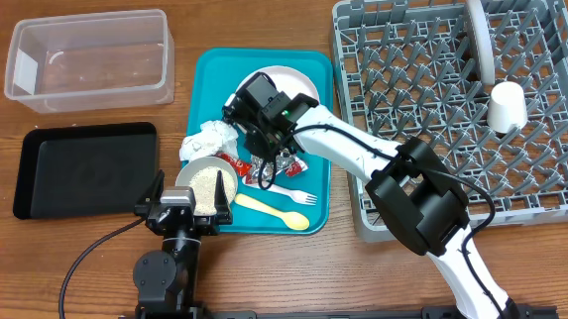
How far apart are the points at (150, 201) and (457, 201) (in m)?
0.461
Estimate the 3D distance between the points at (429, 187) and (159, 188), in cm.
44.5
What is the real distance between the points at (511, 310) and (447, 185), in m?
0.271
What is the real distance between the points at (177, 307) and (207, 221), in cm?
12.9
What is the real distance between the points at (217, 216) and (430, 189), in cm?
34.1
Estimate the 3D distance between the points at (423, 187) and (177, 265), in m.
0.338
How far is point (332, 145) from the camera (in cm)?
60.7
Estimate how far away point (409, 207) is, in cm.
53.2
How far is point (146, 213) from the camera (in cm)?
70.4
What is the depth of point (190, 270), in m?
0.672
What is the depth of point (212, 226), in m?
0.695
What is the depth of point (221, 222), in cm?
74.6
